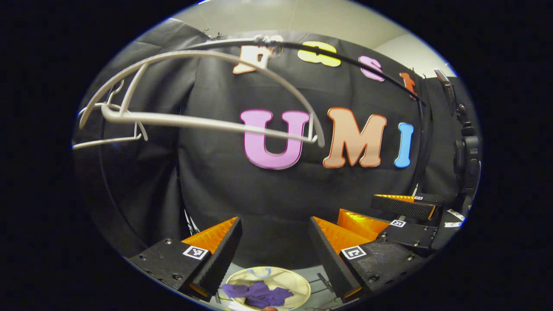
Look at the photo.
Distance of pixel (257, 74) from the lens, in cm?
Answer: 53.5 centimetres
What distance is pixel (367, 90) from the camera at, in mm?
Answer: 475 millimetres
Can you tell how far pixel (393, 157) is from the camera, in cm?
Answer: 50.2 centimetres
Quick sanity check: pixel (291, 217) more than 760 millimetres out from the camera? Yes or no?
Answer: no
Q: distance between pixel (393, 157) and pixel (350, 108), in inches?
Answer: 13.9 inches
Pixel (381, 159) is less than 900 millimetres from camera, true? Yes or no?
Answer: yes
